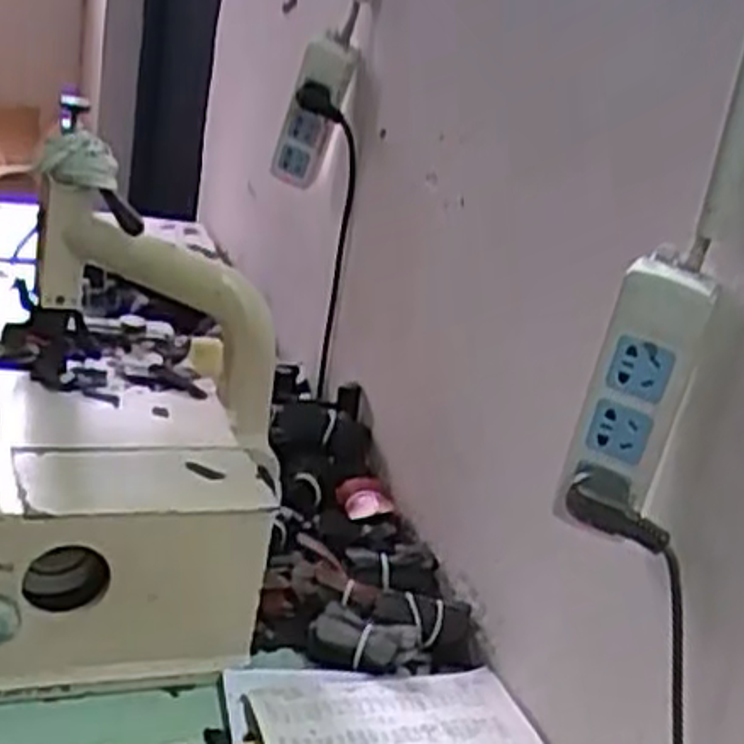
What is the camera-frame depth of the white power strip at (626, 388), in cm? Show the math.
Edges: (660, 255), (575, 524)
True size across the view: about 16.6 cm
Apparent size = sqrt((660 - 575)^2 + (524 - 255)^2) = 282 px
Focal length: about 1130 px
Distance from the camera = focal length * true size / apparent size = 1130 * 16.6 / 282 = 66.5 cm
